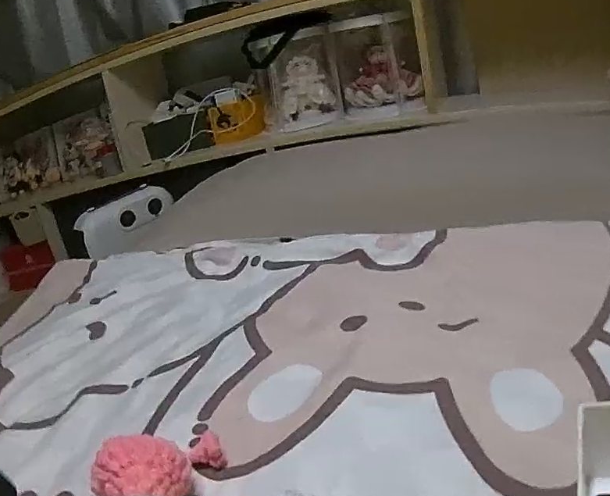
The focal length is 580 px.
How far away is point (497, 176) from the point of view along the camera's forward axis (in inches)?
30.68

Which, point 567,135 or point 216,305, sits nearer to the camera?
point 216,305

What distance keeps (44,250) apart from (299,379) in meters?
1.311

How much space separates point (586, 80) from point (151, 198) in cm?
97.2

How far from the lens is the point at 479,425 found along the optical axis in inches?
12.86

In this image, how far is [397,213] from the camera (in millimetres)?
717

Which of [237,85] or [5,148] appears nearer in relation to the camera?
[237,85]

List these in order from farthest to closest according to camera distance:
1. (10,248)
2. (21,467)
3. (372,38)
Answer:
(10,248), (372,38), (21,467)

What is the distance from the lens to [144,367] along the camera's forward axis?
48.7 centimetres

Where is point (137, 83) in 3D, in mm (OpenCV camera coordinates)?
(-409, -404, 1331)

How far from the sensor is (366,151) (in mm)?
993

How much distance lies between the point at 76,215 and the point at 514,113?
1.072 meters

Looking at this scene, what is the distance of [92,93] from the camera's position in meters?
1.512

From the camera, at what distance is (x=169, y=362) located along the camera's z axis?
488mm

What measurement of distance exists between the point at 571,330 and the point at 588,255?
11.2cm

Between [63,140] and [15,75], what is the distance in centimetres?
42.2

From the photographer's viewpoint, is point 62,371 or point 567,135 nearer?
point 62,371

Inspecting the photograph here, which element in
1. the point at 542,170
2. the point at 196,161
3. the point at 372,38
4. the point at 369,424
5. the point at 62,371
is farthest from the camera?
the point at 196,161

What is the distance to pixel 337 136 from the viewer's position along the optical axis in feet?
3.771

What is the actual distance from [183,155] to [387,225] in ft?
2.420

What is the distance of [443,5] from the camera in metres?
1.216

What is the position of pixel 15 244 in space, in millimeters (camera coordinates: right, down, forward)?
(-864, -46, 1588)

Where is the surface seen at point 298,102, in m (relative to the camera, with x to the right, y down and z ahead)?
(-0.020, -0.312, 1.227)
